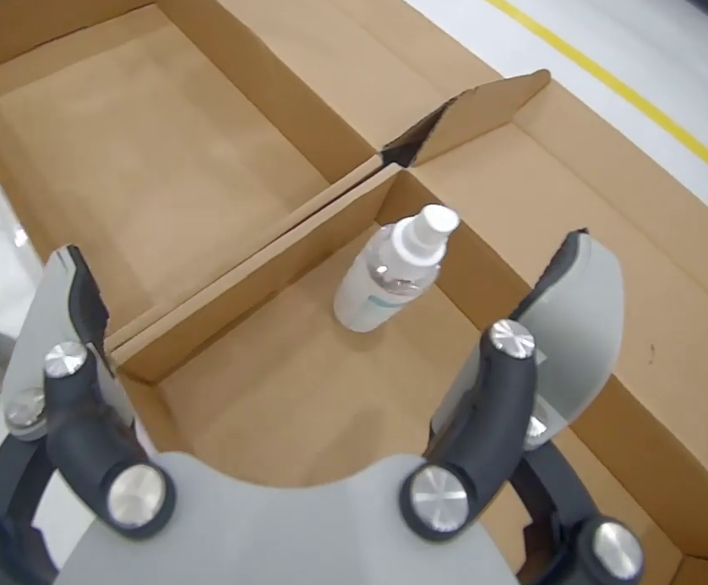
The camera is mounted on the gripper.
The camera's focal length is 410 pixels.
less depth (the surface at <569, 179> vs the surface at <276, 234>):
surface at <276, 234>
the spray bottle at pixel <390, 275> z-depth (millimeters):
207
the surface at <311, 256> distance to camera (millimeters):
281
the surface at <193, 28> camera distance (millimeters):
333
